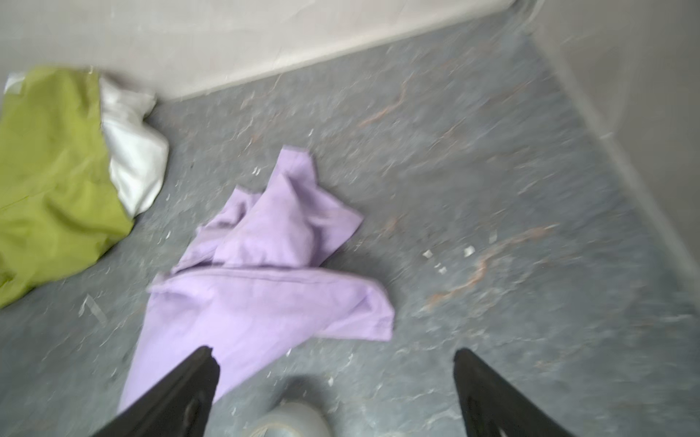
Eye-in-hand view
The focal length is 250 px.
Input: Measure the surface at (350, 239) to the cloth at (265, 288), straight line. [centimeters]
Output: Roughly 13.0cm.
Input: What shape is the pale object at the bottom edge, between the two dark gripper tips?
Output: It looks round, with a ring-like rim.
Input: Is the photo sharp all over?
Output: No, it is rather soft, and the right side is especially blurry.
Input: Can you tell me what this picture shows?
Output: A gripper with two dark tips is above a dark grey, marble-like surface where a crumpled purple cloth lies, with green and white fabric off to the left.
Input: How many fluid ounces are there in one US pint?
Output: 16 fluid ounces
